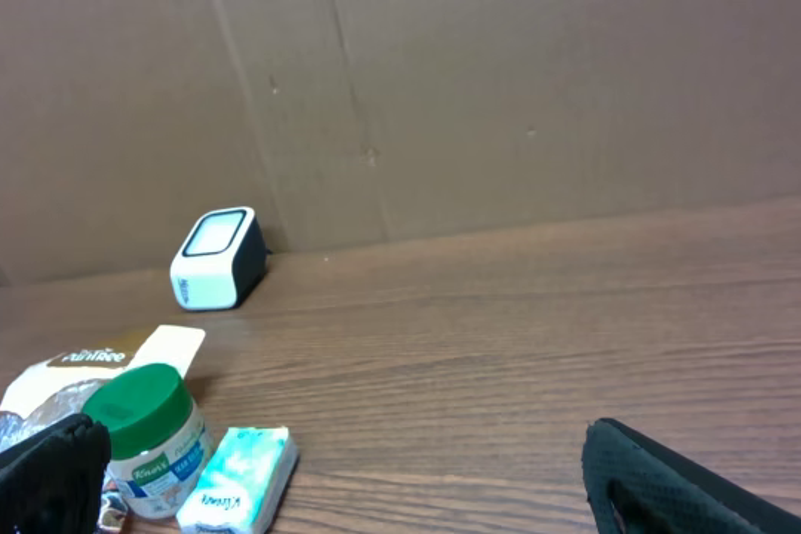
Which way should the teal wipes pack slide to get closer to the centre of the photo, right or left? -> Right
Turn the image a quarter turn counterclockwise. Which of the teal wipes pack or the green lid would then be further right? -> The teal wipes pack
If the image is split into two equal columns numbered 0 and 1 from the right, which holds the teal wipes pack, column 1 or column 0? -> Column 1
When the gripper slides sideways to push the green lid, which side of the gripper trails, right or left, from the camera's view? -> Right
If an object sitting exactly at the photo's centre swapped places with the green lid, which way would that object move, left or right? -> Left
